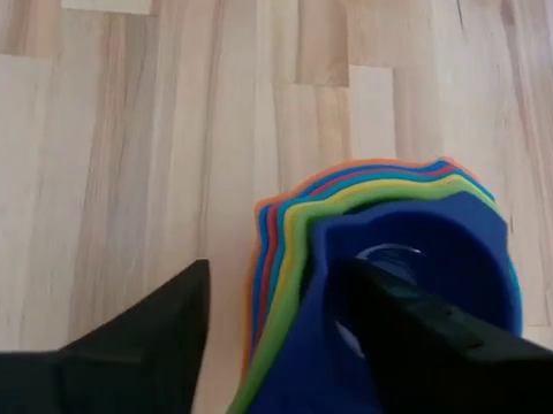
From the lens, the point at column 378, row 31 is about 0.188 m away.
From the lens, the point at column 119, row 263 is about 0.148 m away.
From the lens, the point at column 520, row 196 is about 0.187 m away.
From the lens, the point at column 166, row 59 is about 0.165 m away.
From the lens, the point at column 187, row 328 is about 0.076 m away.
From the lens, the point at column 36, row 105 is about 0.152 m away.
